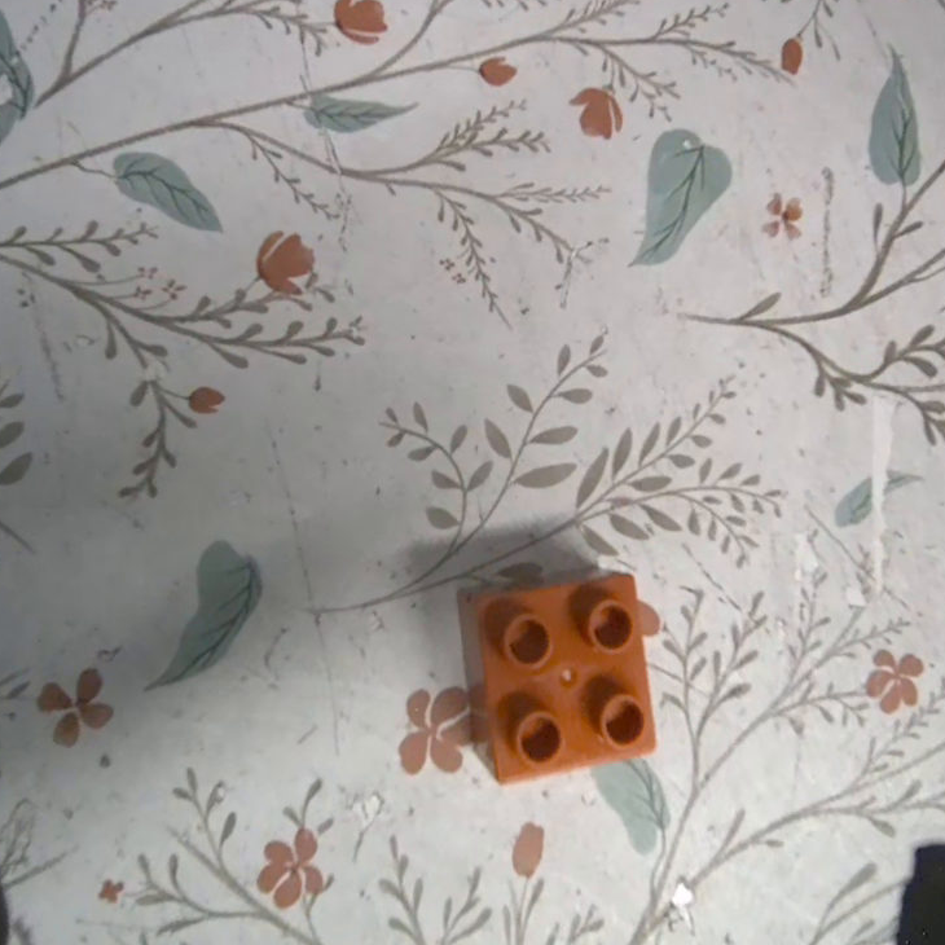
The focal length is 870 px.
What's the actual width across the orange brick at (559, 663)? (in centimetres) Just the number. 3.1
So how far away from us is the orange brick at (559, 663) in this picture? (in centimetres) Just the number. 16.1
